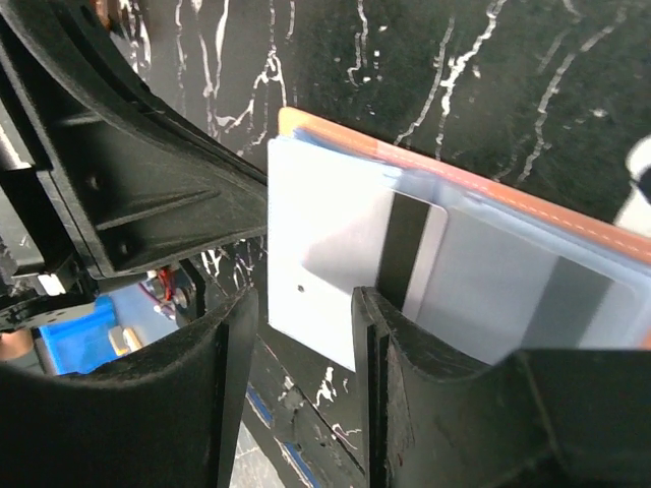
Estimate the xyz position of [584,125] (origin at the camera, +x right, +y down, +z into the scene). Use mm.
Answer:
(61, -29, 94)

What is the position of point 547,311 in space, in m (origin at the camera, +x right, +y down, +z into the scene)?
(0.062, 0.018, 0.111)

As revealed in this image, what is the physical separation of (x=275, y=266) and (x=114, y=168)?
0.075 m

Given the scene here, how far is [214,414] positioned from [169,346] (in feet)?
0.071

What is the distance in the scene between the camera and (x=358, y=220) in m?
0.142

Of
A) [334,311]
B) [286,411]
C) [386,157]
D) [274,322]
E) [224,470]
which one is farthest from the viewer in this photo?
[286,411]

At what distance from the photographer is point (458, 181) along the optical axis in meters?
0.122

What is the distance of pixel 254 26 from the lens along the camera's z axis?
0.577ft

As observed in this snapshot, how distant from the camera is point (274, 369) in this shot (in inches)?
10.74

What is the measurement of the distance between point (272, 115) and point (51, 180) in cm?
9.4

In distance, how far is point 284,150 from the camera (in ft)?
0.491

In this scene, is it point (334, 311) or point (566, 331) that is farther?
point (334, 311)

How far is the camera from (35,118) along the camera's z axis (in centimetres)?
12.8

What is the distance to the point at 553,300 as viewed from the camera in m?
0.109

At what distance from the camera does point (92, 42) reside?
146 millimetres

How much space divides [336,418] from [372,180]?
15.1 cm

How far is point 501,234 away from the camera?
112 millimetres

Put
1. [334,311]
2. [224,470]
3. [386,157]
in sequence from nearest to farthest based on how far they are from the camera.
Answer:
[224,470]
[386,157]
[334,311]

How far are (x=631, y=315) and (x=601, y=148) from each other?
42mm

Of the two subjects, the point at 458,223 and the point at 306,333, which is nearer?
the point at 458,223

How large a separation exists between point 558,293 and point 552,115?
0.047m

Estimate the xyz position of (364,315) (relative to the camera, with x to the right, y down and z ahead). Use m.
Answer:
(0.012, 0.021, 0.121)

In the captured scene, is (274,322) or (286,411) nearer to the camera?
(274,322)
